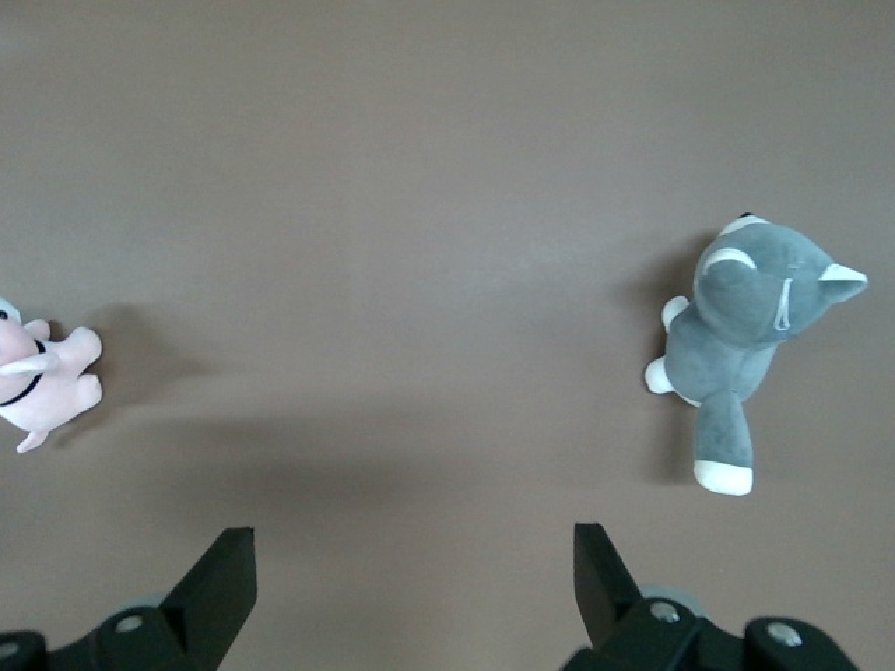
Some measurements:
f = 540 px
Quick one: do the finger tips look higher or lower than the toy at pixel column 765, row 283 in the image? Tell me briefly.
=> The finger tips are lower in the image.
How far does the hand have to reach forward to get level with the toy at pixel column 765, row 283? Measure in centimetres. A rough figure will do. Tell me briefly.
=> About 31 cm.
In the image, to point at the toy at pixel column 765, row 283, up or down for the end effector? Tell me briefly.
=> Camera frame says up.
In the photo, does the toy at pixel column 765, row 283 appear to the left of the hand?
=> No.
